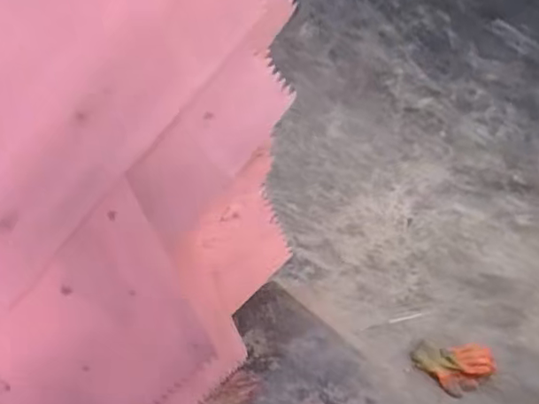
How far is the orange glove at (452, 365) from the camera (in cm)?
165.0
